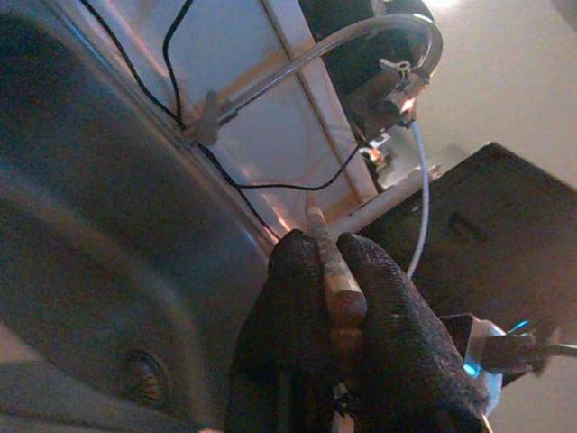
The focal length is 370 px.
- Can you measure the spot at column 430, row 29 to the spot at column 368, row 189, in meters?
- 0.368 m
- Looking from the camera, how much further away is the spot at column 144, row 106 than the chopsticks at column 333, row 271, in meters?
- 0.353 m
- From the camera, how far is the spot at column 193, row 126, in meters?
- 0.472 m
